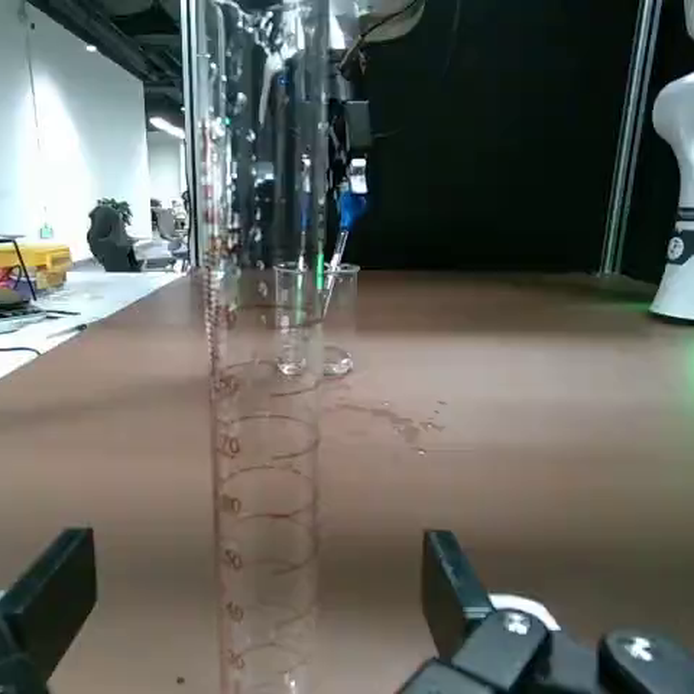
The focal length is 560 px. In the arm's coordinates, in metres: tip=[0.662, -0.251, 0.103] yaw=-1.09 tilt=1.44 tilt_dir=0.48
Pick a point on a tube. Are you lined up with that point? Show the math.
Tube: pixel (266, 434)
Going straight down, the gripper lands at: (262, 548)
Offset right in the image ≈ 0.003 m
Offset up in the image ≈ -0.006 m (measured in the arm's xy plane; from this camera angle, the point appears above the landing spot)
Image right, in the arm's axes = (cos(yaw), sin(yaw)) = (cos(-1.09), sin(-1.09)) = (0.462, -0.887)
Image up, in the arm's axes = (-sin(yaw), cos(yaw)) = (0.887, 0.462)
Move = offset right × image right + offset up × image up = 0.003 × (0.462, -0.887) + (-0.006) × (0.887, 0.462) = (-0.004, -0.005) m
Goal = tip + move = (0.662, -0.251) + (-0.004, -0.005) = (0.658, -0.256) m
Distance to move = √((-0.004)² + (-0.005)²) = 0.006 m
Lined up (within 0.02 m)? 0.006 < 0.02, so yes
